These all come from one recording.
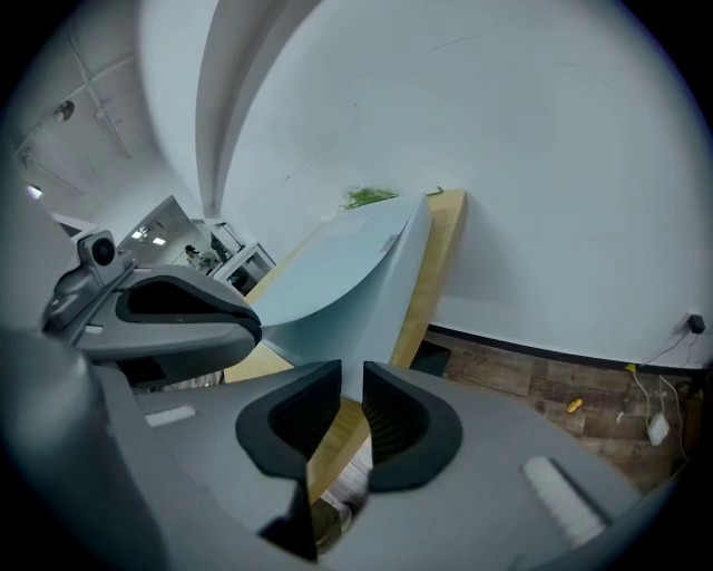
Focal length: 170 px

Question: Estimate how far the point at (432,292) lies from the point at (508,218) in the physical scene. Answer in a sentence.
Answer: They're about 325 millimeters apart.

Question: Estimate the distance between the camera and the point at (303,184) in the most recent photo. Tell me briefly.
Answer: About 611 millimeters from the camera.

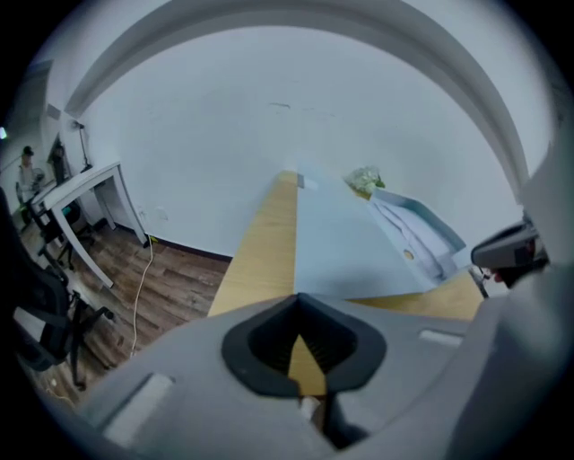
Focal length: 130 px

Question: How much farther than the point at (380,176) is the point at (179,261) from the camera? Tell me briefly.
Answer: About 412 millimeters further away.

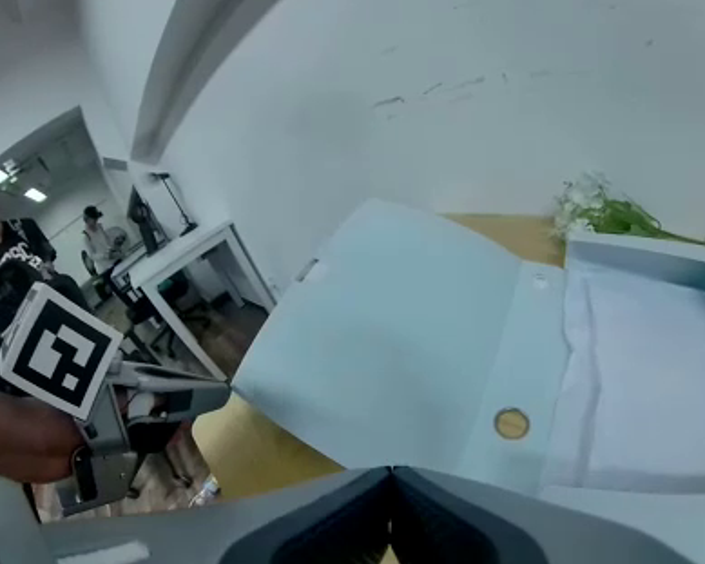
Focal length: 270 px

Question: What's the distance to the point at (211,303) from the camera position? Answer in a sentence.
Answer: I'd estimate 2427 millimeters.

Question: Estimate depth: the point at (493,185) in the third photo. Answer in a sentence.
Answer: That's 466 millimeters.

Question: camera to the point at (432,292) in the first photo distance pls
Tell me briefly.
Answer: Roughly 194 millimeters.

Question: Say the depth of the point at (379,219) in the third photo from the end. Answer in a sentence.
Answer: It's about 224 millimeters away.

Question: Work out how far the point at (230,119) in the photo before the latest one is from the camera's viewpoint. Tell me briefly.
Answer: Maybe 413 millimeters.

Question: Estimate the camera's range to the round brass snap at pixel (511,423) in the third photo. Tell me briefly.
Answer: About 170 millimeters from the camera.

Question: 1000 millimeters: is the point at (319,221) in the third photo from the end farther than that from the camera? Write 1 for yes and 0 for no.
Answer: 0

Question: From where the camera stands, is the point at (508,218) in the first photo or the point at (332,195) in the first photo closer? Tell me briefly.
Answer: Should be the point at (508,218) in the first photo.

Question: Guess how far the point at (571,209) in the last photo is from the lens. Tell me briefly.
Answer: Estimated at 299 millimeters.

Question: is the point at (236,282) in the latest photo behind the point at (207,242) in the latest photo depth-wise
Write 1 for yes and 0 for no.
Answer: 1

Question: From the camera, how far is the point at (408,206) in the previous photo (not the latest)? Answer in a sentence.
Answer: It's 374 millimeters away.

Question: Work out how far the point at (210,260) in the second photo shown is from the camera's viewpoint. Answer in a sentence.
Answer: I'd say 954 millimeters.

